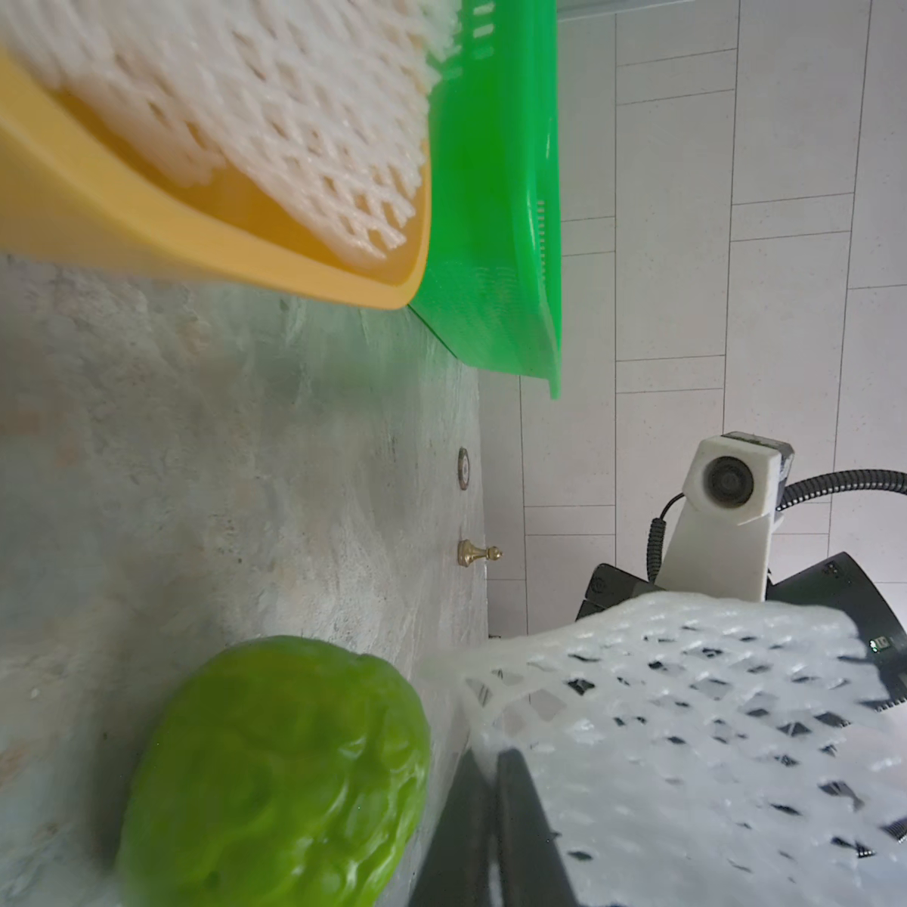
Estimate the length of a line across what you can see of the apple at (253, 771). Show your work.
True size: about 6.7 cm
Edges: (135, 771), (429, 771)
Size in pixels = 429 - 135 = 294 px
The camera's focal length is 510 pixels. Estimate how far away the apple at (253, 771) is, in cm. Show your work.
Distance from the camera = focal length * true size / size in pixels = 510 * 6.7 / 294 = 11.6 cm
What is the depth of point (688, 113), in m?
0.563
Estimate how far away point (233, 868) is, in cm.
10.1
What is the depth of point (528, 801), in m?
0.077
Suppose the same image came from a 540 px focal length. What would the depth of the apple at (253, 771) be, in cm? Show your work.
Distance from the camera = focal length * true size / size in pixels = 540 * 6.7 / 294 = 12.3 cm
